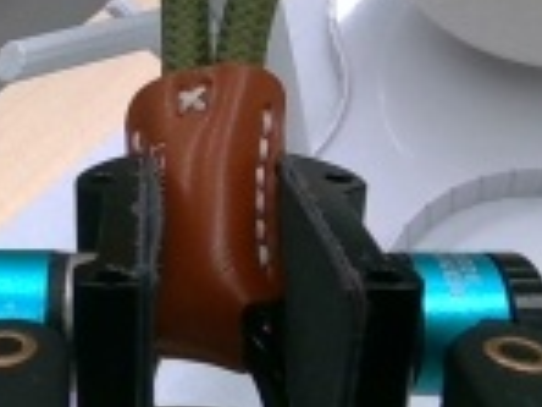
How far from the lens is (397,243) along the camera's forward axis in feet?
0.91

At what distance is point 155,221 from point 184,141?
1.1cm

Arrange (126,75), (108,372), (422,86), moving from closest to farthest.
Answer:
(108,372) → (422,86) → (126,75)

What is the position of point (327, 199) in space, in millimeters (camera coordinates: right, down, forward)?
(6, 0, 89)

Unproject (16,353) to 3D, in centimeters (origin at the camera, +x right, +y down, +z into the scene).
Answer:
(-2.2, 1.3, 6.8)

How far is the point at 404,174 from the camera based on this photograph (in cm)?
28.7

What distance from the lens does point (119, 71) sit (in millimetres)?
372

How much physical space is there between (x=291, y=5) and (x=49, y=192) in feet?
0.44

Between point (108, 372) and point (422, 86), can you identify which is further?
point (422, 86)

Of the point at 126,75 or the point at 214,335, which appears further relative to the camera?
the point at 126,75

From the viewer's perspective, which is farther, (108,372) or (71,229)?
(71,229)

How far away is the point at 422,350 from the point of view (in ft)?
0.26

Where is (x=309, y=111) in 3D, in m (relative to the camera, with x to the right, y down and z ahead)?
(0.013, -0.035, 0.312)

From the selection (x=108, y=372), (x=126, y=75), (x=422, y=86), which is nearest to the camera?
(x=108, y=372)

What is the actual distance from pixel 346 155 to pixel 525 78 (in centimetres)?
6.9

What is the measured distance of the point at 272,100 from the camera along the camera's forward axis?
0.10 meters

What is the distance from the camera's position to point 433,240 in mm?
288

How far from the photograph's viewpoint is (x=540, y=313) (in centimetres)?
8.3

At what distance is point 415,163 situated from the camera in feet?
0.95

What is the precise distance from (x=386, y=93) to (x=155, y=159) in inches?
8.77

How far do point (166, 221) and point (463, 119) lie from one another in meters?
0.22

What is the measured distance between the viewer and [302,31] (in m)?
0.34

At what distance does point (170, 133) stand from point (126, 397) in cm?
3.2
